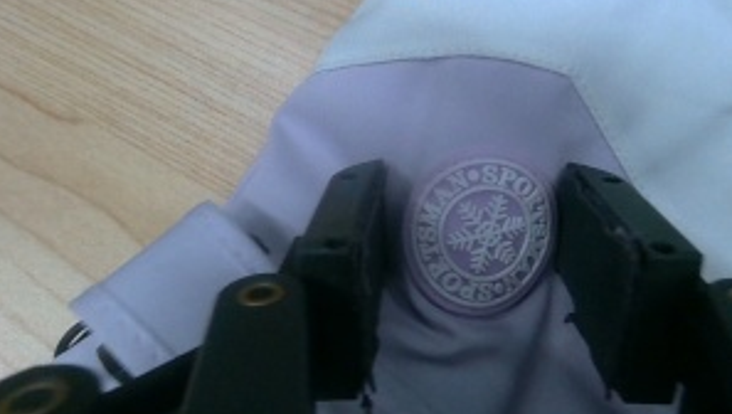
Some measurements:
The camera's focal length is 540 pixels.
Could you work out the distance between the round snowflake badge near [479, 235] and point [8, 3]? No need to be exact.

15 centimeters

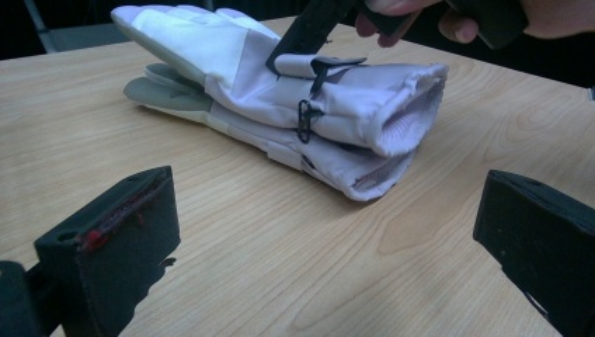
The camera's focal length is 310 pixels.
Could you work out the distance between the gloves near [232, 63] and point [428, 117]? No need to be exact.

14 centimeters

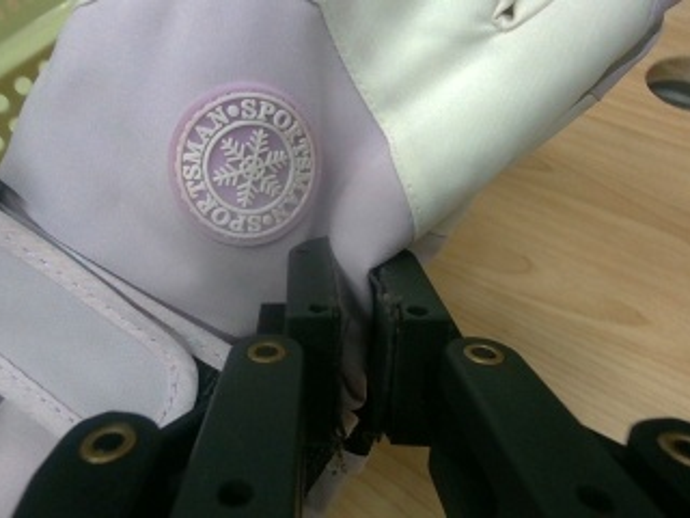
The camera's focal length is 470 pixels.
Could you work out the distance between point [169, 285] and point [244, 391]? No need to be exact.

4 centimeters

